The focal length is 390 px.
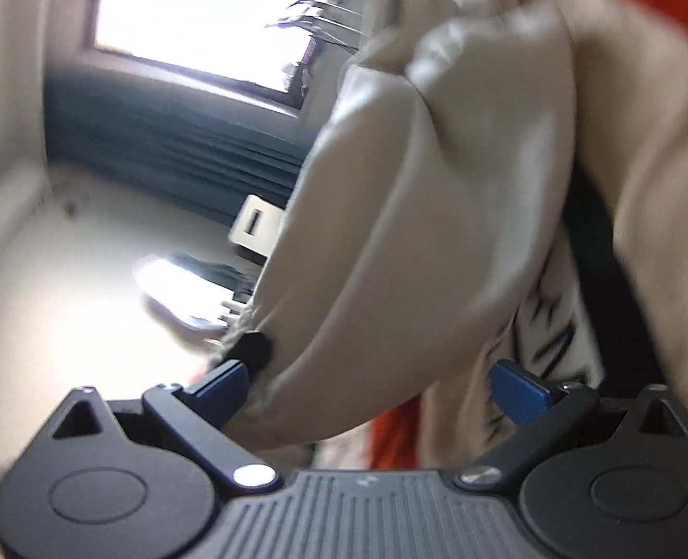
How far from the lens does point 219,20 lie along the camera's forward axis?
5.231 feet

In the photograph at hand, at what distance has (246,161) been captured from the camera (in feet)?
6.412

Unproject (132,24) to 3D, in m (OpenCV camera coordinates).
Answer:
(-1.215, -1.406, 1.589)

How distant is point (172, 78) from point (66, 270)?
3.868 ft

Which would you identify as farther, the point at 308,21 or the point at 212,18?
the point at 212,18

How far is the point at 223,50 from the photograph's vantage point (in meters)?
1.717

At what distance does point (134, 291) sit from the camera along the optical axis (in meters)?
1.835

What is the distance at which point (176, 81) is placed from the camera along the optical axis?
1746 millimetres

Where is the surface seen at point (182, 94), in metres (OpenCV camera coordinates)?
(-0.867, -0.968, 1.765)

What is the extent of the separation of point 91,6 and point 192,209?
147.7 centimetres

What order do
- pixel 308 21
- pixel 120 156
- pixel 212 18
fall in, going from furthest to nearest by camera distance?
pixel 120 156, pixel 212 18, pixel 308 21

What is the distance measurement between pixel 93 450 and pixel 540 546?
0.075 metres

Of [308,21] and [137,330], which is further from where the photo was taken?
[137,330]

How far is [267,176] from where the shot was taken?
6.569 ft

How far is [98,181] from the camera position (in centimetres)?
215.8

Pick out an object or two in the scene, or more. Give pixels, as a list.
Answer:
- sweatshirt [415,220]

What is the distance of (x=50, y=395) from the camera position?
1.332 metres

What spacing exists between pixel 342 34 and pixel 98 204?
175.1 centimetres
